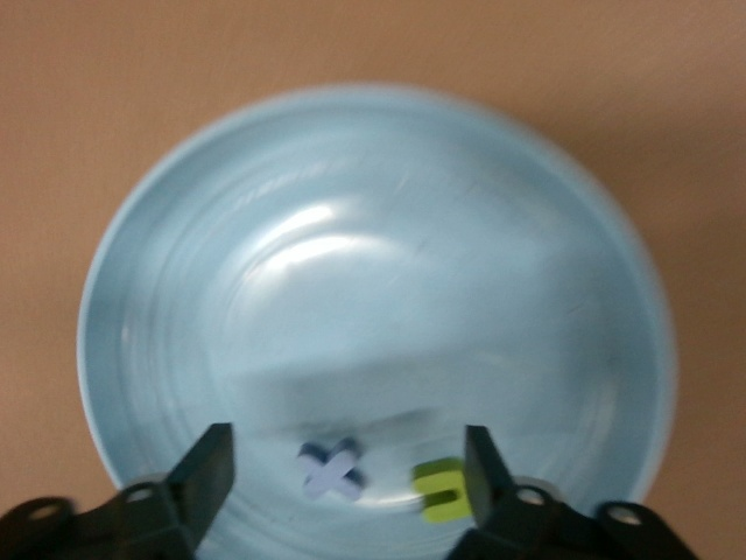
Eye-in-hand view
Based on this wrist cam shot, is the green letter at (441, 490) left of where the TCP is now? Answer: No.
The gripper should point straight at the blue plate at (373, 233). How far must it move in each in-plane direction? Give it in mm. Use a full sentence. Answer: The in-plane displacement between the gripper axis and the blue plate at (373, 233) amounts to 9 millimeters right and 80 millimeters up.
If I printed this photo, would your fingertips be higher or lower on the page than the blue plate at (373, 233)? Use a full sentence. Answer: In the photo, the fingertips appear lower than the blue plate at (373, 233).
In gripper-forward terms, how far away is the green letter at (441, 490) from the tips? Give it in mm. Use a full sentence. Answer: Depth-wise, along the approach, the green letter at (441, 490) lies in front of the fingers by 7 millimeters.
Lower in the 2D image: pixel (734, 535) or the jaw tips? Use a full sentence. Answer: In the 2D image, pixel (734, 535) appears lower than the jaw tips.
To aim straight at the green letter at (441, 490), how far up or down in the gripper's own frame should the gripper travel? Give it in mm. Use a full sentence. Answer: The up/down move of the end effector in its own frame that lines it up with the green letter at (441, 490) is 17 millimeters down.
